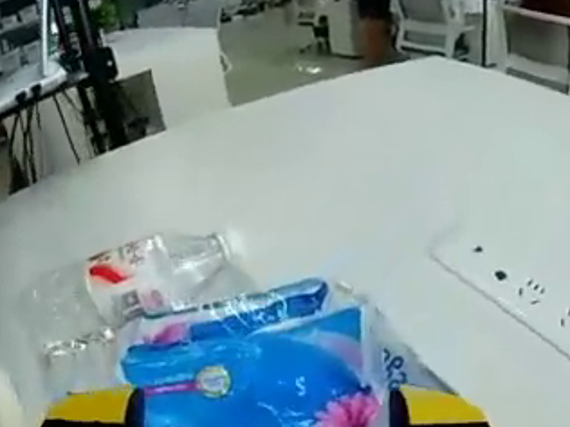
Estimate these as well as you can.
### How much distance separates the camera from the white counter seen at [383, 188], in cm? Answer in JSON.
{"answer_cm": 38.2}

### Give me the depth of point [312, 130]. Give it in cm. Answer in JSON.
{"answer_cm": 52.0}

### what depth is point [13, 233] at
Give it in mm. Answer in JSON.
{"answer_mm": 390}

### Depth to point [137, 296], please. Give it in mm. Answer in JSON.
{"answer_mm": 233}

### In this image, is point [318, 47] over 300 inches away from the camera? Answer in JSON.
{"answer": false}

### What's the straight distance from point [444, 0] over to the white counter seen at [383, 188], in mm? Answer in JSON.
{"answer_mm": 2440}

